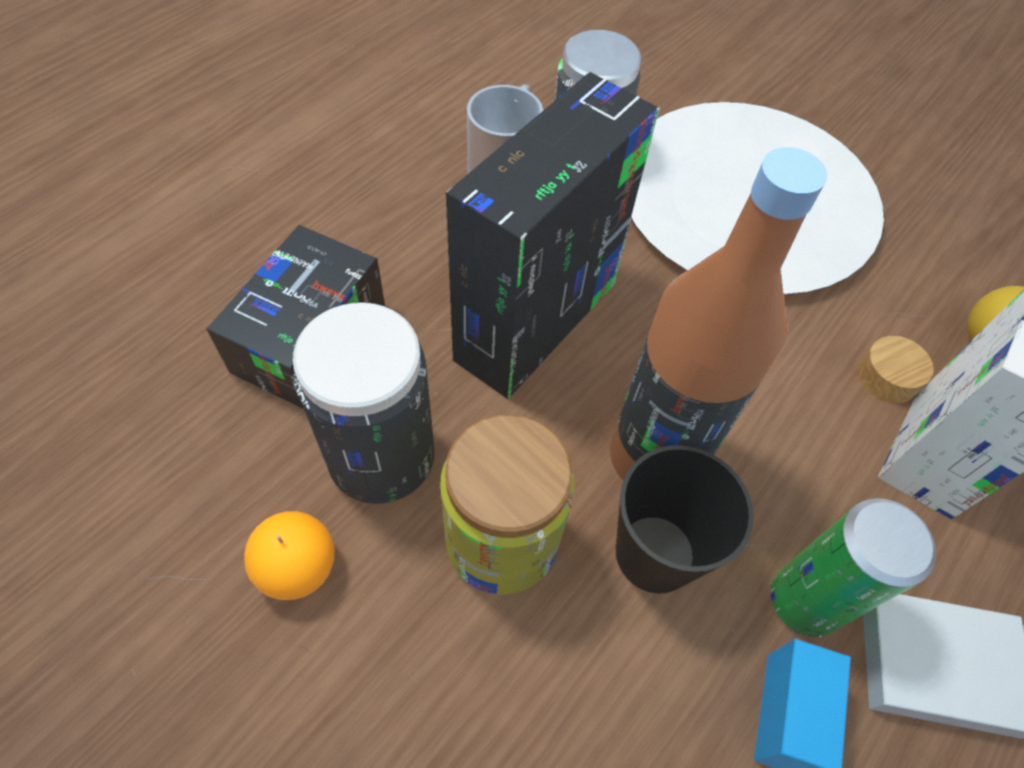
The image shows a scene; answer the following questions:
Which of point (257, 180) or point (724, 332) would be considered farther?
point (257, 180)

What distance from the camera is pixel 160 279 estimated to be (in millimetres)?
670

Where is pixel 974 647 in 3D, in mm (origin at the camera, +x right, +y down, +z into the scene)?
(316, 180, 511)

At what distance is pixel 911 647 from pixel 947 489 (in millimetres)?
126

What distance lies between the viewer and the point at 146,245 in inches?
27.12

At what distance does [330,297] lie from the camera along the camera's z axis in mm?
587

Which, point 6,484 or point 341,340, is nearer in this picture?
point 341,340

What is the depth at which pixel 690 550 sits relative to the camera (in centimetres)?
55.8

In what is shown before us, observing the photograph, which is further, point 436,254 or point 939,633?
point 436,254

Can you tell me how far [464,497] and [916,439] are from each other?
347 mm

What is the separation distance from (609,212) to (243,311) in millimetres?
290

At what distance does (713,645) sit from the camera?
1.729 feet

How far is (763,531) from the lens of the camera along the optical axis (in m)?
0.572

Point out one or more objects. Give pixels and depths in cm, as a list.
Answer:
- jar (367, 400): 44.3 cm
- plate (719, 178): 76.2 cm

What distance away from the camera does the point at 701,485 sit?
1.704 feet

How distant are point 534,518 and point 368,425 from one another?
116 millimetres

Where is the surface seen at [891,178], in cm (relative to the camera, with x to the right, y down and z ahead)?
(39.5, -21.4, 78.0)

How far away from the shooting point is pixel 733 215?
0.737 meters
